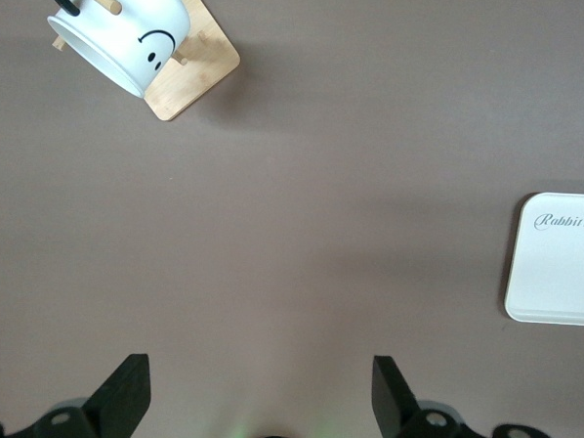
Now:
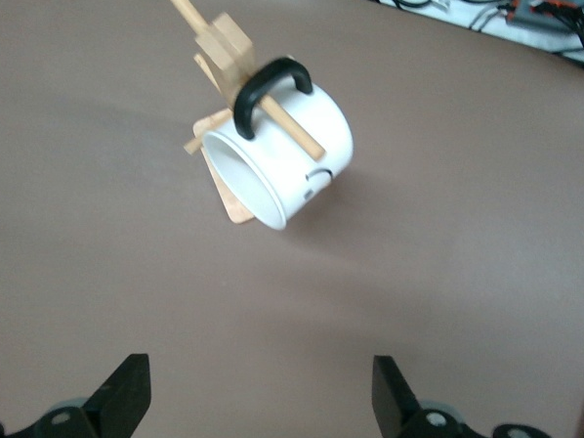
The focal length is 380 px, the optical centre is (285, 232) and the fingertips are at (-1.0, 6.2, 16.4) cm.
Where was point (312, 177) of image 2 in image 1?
[145, 39]
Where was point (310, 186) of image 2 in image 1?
[148, 48]
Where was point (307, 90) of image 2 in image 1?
out of view
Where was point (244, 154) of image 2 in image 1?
[76, 30]
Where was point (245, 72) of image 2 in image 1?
out of view
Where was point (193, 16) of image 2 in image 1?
out of view
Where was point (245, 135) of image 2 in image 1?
[71, 12]
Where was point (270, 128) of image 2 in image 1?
out of view
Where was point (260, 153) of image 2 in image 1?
[88, 26]
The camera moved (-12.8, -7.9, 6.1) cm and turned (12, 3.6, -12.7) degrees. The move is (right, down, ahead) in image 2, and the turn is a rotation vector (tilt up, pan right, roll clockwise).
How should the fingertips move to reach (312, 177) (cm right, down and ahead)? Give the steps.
Match in image 1: (145, 39)
Lens distortion: small
Without the rotation = (145, 39) rotated by (-12, -3.6, 12.7) degrees = (166, 101)
Parallax in x = 166 - 312 = -146 px
Pixels from centre = 166 - 285 = -119 px
Depth = (focal length * move right - pixels from centre * move ahead) / parallax = (380 * (-12.8) - (-119) * 6.1) / (-146) = (-4864 - (-725.9)) / (-146) = -4138.1 / (-146) = 28.3 cm
Right of the camera = (x - centre x) * depth / focal length = (312 - 285) * 28.3 / 380 = 2.0 cm
Down from the camera = (y - centre y) * depth / focal length = (177 - 232) * 28.3 / 380 = -4.1 cm
Offset = (right, down, depth) - fingertips = (2.0, -4.1, 28.3) - (-1.0, 6.2, 16.4) = (3.0, -10.3, 11.9) cm
Would closing now pinch that exact spot? no
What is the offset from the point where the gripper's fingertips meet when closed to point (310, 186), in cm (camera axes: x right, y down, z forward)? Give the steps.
Match in image 1: (148, 48)
Lens distortion: small
Without the rotation = (148, 48) rotated by (-12, -3.6, 12.7) degrees = (166, 109)
Parallax in x = 166 - 310 = -144 px
Pixels from centre = 166 - 285 = -119 px
Depth = (focal length * move right - pixels from centre * move ahead) / parallax = (380 * (-12.8) - (-119) * 6.1) / (-144) = (-4864 - (-725.9)) / (-144) = -4138.1 / (-144) = 28.7 cm
Right of the camera = (x - centre x) * depth / focal length = (310 - 285) * 28.7 / 380 = 1.9 cm
Down from the camera = (y - centre y) * depth / focal length = (186 - 232) * 28.7 / 380 = -3.5 cm
Offset = (right, down, depth) - fingertips = (1.9, -3.5, 28.7) - (-1.0, 6.2, 16.4) = (2.9, -9.7, 12.3) cm
Would closing now pinch that exact spot? no
